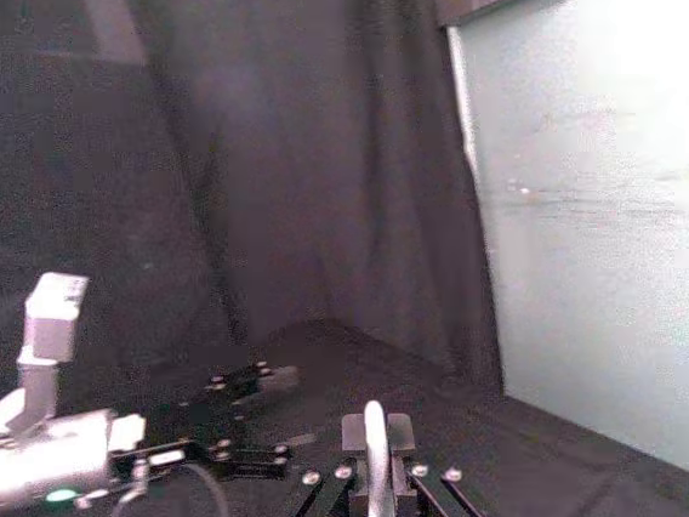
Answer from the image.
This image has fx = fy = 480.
Query: If I drew a straight line from the spot at (x=323, y=101) to the handle near (x=371, y=444), how long would it be? Tell me briefly.
Result: ~0.702 m
Query: Quick one: depth of the handle near (x=371, y=444)? Tell me briefly.
Result: Roughly 0.140 m from the viewpoint.
Query: Distance from camera: which is greater, the spot at (x=323, y=101) or the spot at (x=290, y=454)? Tell me briefly.
Result: My answer is the spot at (x=323, y=101).
Query: Which of the spot at (x=62, y=187) and the spot at (x=463, y=185) is the camera farther from? Tell me briefly.
Result: The more distant is the spot at (x=463, y=185).
Query: Which of the spot at (x=165, y=124) and the spot at (x=604, y=6) is at the greater distance from the camera? Tell me briefly.
Result: I'd go with the spot at (x=165, y=124).
Query: How far off is the spot at (x=650, y=108) from whoever took this picture? Tell me briefly.
Result: 0.590 m.
Query: Distance from the spot at (x=62, y=187) to the spot at (x=604, y=6)? Tell me briefly.
Result: Estimated: 0.751 m.
